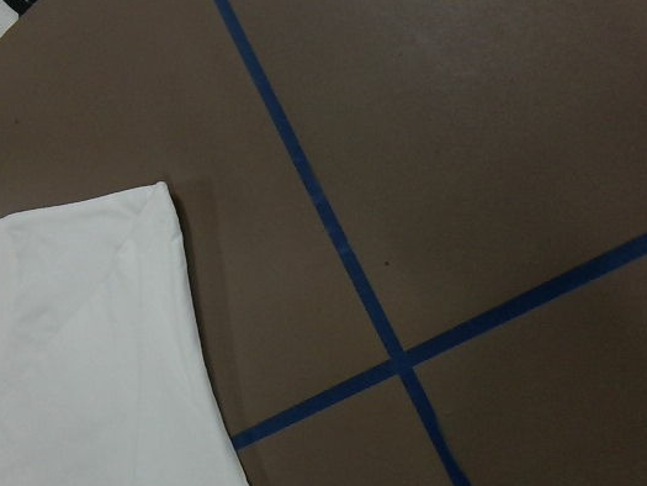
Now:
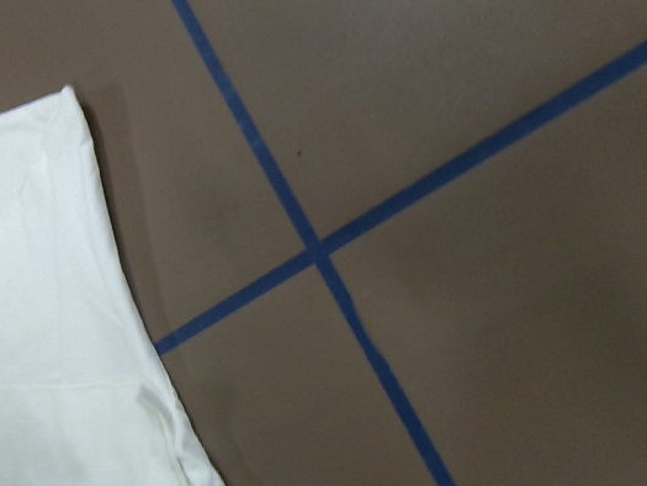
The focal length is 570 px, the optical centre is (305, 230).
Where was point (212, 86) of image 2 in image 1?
[301, 192]
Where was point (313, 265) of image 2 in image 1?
[397, 376]
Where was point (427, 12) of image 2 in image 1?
[520, 140]
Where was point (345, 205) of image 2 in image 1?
[432, 319]
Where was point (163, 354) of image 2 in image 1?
[240, 450]
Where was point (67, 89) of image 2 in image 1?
[159, 185]
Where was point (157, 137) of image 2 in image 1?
[244, 236]
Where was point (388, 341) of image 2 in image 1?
[473, 460]
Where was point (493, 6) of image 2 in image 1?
[588, 139]
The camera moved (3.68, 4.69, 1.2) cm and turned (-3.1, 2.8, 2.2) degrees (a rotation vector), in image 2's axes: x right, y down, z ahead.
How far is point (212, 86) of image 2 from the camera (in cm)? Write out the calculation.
In image 1: (301, 192)
Lens distortion: small
Corrected for the turn = (301, 192) rotated by (3.1, -2.8, -2.2) degrees = (271, 162)
Disparity in y = 162 − 86 = 76 px
Pixels from centre = 162 − 230 = -68 px
Depth = (focal length × move down − pixels from centre × move ahead) / disparity = (570 × 4.69 − (-68) × 1.2) / 76 = (2673.3 − (-81.6)) / 76 = 2754.9 / 76 = 36.2 cm
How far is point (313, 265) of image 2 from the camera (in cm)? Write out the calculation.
In image 1: (397, 376)
Lens distortion: small
Corrected for the turn = (397, 376) rotated by (3.1, -2.8, -2.2) degrees = (373, 340)
Disparity in y = 340 − 265 = 75 px
Pixels from centre = 340 − 230 = 110 px
Depth = (focal length × move down − pixels from centre × move ahead) / disparity = (570 × 4.69 − 110 × 1.2) / 75 = (2673.3 − 132) / 75 = 2541.3 / 75 = 33.9 cm
